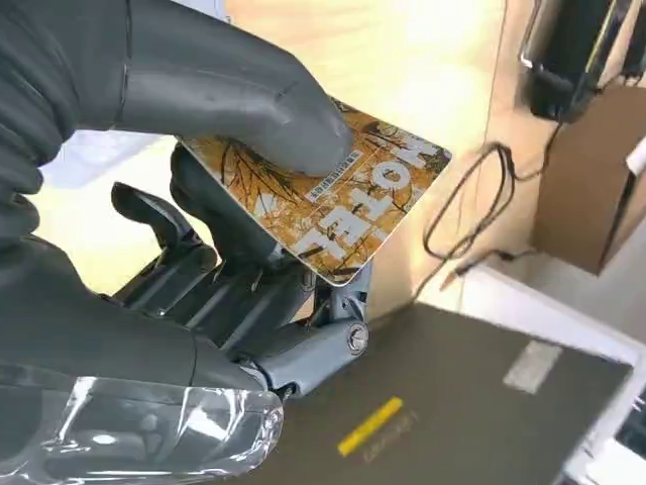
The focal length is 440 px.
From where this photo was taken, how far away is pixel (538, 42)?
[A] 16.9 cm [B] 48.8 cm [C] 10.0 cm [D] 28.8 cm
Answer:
B
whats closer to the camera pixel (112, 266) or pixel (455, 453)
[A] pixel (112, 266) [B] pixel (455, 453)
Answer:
A
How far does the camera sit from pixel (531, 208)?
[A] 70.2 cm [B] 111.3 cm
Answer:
A
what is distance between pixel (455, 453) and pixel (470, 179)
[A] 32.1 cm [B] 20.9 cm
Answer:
A
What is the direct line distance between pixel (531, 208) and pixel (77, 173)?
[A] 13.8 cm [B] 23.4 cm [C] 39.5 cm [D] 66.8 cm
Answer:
D
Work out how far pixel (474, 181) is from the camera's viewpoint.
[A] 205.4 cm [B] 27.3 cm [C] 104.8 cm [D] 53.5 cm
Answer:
D
